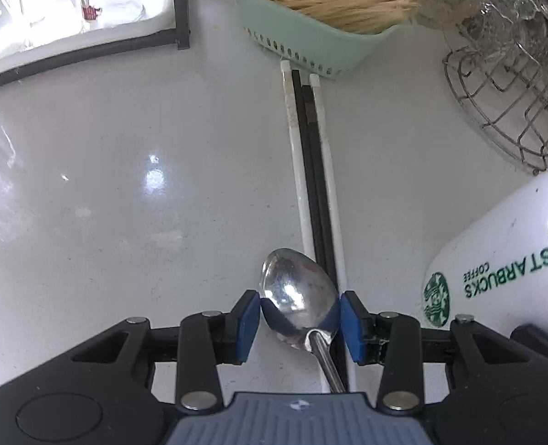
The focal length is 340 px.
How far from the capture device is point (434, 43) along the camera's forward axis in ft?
1.022

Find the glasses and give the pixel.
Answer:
(50, 1)

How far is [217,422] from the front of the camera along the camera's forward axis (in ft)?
0.182

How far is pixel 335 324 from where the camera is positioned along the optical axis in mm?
148

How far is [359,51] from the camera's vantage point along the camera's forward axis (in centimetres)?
21.3

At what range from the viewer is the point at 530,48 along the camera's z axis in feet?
0.779

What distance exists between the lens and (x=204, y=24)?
0.918 feet

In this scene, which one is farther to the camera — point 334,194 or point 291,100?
point 291,100

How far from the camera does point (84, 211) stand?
0.635ft

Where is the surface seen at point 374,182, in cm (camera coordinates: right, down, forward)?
(6.7, -2.7, 22.3)

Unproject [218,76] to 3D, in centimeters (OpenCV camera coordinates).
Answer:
(-4.5, -11.5, 25.1)

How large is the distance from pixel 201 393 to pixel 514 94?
0.403m

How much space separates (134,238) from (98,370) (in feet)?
0.434

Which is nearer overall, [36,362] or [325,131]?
[36,362]

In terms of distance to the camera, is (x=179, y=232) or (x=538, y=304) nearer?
(x=538, y=304)

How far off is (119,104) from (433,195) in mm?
241

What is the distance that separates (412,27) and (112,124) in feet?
1.069

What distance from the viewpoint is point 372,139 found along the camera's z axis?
0.239 meters
